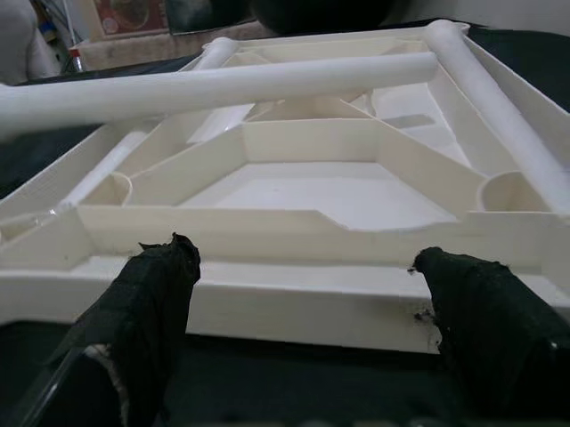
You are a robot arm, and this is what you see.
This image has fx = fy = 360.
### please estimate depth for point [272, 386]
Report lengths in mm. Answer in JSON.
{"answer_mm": 136}

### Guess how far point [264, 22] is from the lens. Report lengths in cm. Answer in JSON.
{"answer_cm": 74.9}

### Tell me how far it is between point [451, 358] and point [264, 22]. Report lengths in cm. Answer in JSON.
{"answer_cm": 79.8}

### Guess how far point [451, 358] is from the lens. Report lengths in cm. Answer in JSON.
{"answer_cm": 8.5}

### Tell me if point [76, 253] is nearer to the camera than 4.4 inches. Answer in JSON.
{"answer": false}

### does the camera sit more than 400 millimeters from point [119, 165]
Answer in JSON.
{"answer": false}

